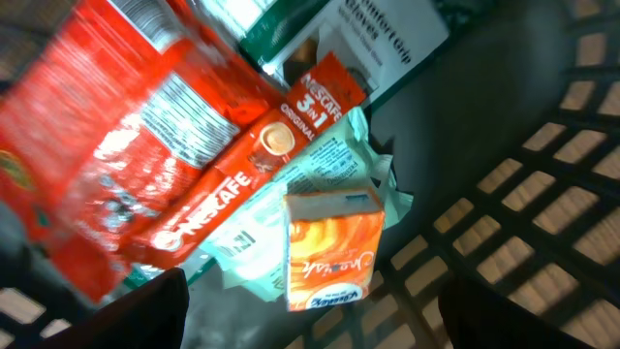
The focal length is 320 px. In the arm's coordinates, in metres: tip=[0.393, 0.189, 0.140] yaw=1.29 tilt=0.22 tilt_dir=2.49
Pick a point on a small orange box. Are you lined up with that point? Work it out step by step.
Small orange box: pixel (336, 218)
Spot straight below the gripper: (299, 208)
Gap right in the picture ~ 0.018 m
Gap up in the picture ~ -0.003 m
Picture right, in the arm's axes = (cos(yaw), sin(yaw)) = (cos(1.29), sin(1.29)) = (0.277, 0.961)
Picture up, in the arm's axes = (-sin(yaw), cos(yaw)) = (-0.961, 0.277)
Move = gap right * picture right + gap up * picture up = 0.018 * (0.277, 0.961) + (-0.003) * (-0.961, 0.277) = (0.008, 0.016) m
New position = tip + move = (0.393, 0.189) + (0.008, 0.016) = (0.401, 0.205) m
Length of the move = sqrt(0.008**2 + 0.016**2) = 0.018 m
Lined up (within 0.02 m)? 0.018 < 0.02, so yes
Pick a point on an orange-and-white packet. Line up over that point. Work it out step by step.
Orange-and-white packet: pixel (325, 93)
Spot straight below the gripper: (299, 208)
Gap right in the picture ~ 0.014 m
Gap up in the picture ~ 0.057 m
Picture right, in the arm's axes = (cos(yaw), sin(yaw)) = (cos(1.29), sin(1.29)) = (0.277, 0.961)
Picture up, in the arm's axes = (-sin(yaw), cos(yaw)) = (-0.961, 0.277)
Move = gap right * picture right + gap up * picture up = 0.014 * (0.277, 0.961) + 0.057 * (-0.961, 0.277) = (-0.051, 0.029) m
New position = tip + move = (0.393, 0.189) + (-0.051, 0.029) = (0.342, 0.218) m
Length of the move = sqrt((-0.051)**2 + 0.029**2) = 0.059 m
Lined up to begin with (within 0.02 m)? 0.059 >= 0.02, so no
